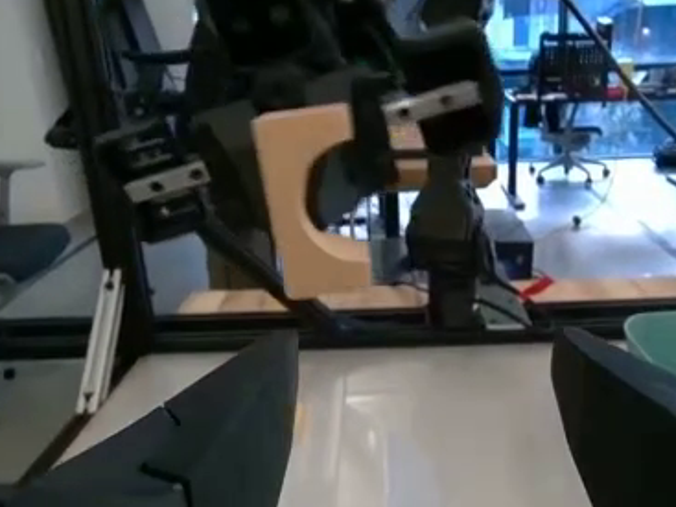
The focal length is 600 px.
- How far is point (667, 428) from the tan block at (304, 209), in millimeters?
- 154 mm.
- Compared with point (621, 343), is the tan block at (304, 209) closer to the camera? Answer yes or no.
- Yes.
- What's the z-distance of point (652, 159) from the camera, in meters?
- 4.256 m.
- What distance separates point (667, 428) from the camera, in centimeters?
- 7.1 cm.
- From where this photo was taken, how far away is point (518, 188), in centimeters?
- 423.0 cm.
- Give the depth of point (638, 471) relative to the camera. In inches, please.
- 3.0 in.
